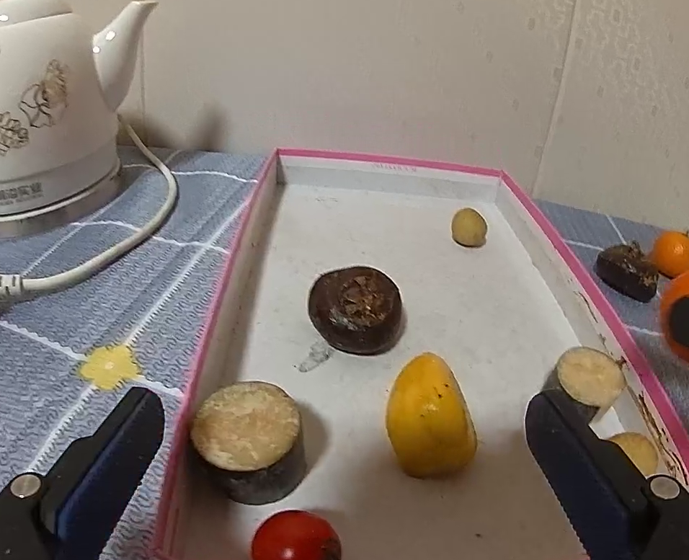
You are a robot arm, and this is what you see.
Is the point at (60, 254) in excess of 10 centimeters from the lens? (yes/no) yes
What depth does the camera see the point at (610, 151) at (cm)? 34.8 centimeters
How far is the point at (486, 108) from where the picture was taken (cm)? 35.0 centimeters
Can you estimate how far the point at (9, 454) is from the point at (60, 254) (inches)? 5.7 inches
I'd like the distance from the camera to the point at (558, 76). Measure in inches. 12.7 inches
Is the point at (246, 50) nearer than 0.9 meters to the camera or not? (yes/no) yes
